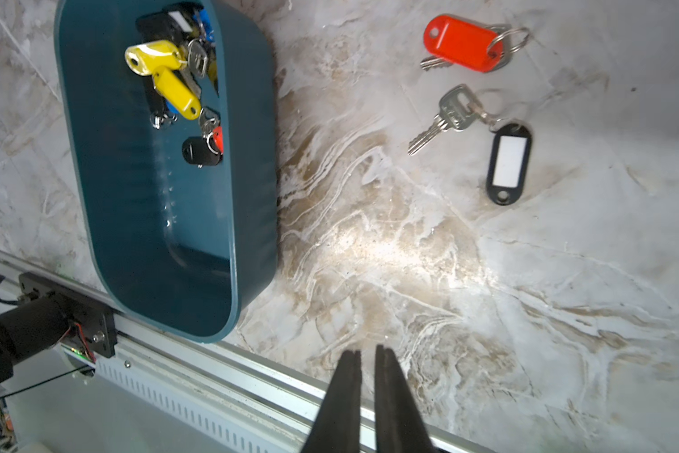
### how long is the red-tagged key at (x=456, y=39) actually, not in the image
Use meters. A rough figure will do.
0.05 m.

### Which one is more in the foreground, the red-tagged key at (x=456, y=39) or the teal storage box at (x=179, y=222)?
The red-tagged key.

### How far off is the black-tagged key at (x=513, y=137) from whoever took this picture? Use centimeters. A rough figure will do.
18 cm.

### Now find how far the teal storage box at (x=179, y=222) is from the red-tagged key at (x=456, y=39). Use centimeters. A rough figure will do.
30 cm.

